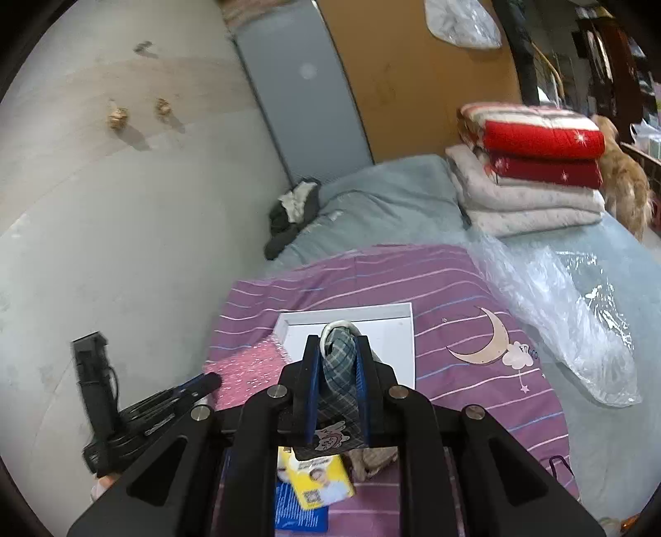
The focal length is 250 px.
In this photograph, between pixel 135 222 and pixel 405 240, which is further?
pixel 405 240

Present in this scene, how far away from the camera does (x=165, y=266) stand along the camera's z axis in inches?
21.81

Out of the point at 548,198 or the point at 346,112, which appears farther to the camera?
the point at 346,112

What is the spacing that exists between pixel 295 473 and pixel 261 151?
3.838 feet

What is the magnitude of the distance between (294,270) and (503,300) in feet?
1.68

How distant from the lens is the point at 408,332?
446 millimetres

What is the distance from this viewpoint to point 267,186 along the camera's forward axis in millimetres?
1063

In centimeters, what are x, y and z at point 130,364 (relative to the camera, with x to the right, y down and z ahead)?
(-46.8, 19.9, 41.0)

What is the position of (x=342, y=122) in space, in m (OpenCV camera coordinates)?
(0.027, -0.712, 1.015)

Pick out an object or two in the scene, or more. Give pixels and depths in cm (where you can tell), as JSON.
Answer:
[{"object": "yellow packet", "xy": [318, 479], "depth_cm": 24.0}, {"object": "wall", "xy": [103, 207]}, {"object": "beige cloth", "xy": [372, 459], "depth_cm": 23.1}, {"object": "white box", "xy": [388, 331], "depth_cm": 46.2}, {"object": "grey plaid cloth pouch", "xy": [341, 372], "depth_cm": 10.7}]

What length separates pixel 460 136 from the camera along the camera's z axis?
0.91 m

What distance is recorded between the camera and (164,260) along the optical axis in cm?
54.9

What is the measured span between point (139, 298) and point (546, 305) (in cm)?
90.1

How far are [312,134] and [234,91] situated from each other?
430 mm

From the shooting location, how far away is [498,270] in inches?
18.50

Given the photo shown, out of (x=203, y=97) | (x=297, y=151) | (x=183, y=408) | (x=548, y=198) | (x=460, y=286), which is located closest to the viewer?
(x=183, y=408)

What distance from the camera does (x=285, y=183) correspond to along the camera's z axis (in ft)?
4.03

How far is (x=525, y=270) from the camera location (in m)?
0.46
